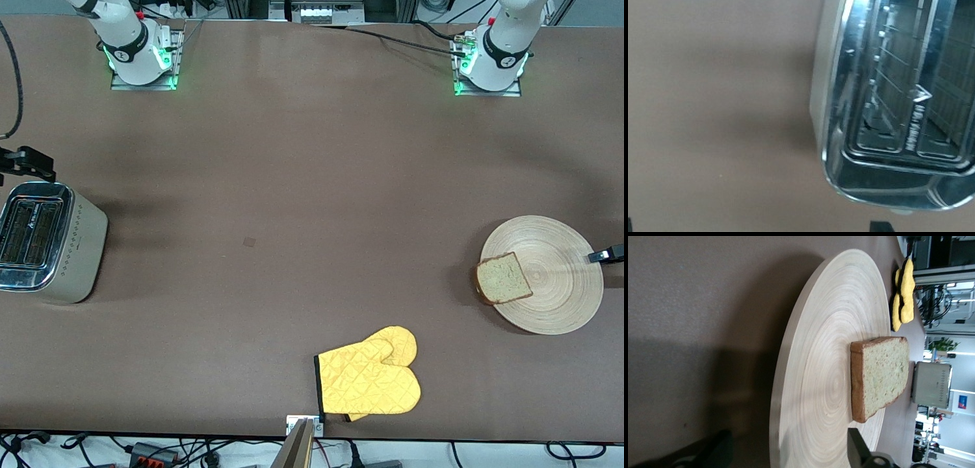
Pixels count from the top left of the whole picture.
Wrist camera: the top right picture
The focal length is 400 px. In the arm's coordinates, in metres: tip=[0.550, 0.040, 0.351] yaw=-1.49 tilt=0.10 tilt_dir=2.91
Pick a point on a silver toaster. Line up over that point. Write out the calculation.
Silver toaster: pixel (929, 56)
Spot straight below the gripper: (778, 72)
Error right in the image: about 0.127 m
Error up in the image: about 0.045 m
Image right, in the arm's axes = (cos(yaw), sin(yaw)) = (cos(-1.49), sin(-1.49)) = (0.081, -0.997)
Image up, in the arm's axes = (-sin(yaw), cos(yaw)) = (0.997, 0.081)
Move = error right * image right + error up * image up = 0.127 * (0.081, -0.997) + 0.045 * (0.997, 0.081) = (0.055, -0.123) m
New position = tip + move = (0.550, 0.040) + (0.055, -0.123) = (0.605, -0.083) m
Length of the move = sqrt(0.055^2 + (-0.123)^2) = 0.135 m
Already lined up (within 0.02 m)? 0.135 >= 0.02, so no
